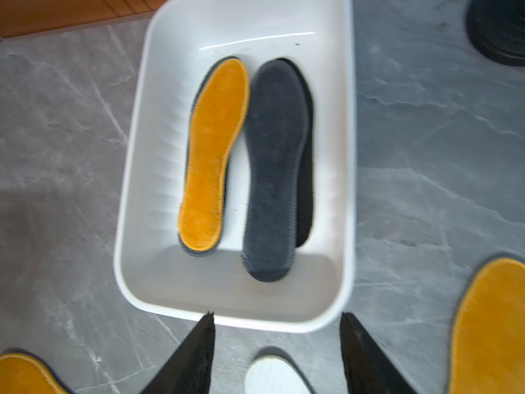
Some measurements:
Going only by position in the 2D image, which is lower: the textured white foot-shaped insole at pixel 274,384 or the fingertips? The textured white foot-shaped insole at pixel 274,384 is lower in the 2D image.
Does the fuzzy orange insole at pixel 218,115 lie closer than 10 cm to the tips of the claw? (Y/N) N
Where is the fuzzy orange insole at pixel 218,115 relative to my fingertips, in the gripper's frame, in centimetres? The hand-frame displacement from the fingertips to the fuzzy orange insole at pixel 218,115 is 7.9 cm to the left, 4.6 cm up and 24.2 cm forward.
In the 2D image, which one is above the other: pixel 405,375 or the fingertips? The fingertips appear above pixel 405,375 in the 2D image.
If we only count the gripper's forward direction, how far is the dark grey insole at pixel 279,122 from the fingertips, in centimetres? About 23.2 cm along the axis.
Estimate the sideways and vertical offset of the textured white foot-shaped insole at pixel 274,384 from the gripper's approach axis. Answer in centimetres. Go 0.5 cm to the left and 20.2 cm down.
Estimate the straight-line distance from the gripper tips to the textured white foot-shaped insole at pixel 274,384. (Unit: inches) About 8.5 in straight-line.
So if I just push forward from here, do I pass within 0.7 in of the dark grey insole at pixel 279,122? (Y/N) N
